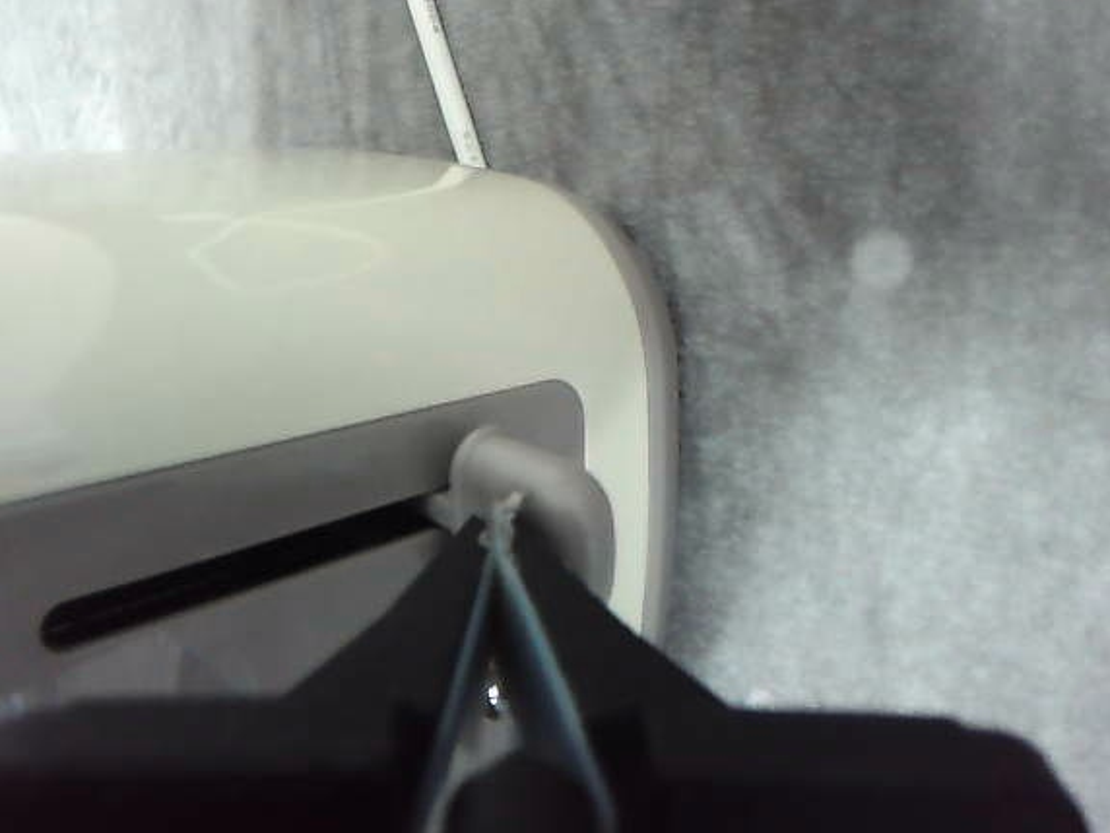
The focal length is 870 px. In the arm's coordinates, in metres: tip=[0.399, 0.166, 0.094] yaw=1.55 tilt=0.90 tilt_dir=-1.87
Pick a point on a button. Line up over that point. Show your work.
Button: at (532, 494)
Where the gripper would land: (608, 545)
Gap right in the picture ≈ -0.007 m
Gap up in the picture ≈ 0.008 m
Picture right, in the arm's axes = (cos(yaw), sin(yaw)) = (cos(1.55), sin(1.55)) = (0.021, 1.000)
Picture up, in the arm's axes = (-sin(yaw), cos(yaw)) = (-1.000, 0.021)
Move = gap right · picture right + gap up · picture up = -0.007 · (0.021, 1.000) + 0.008 · (-1.000, 0.021) = (-0.008, -0.007) m
New position = tip + move = (0.399, 0.166) + (-0.008, -0.007) = (0.391, 0.159) m
Length of the move = √((-0.008)² + (-0.007)²) = 0.011 m
Lined up already (within 0.02 m)? 0.011 < 0.02, so yes
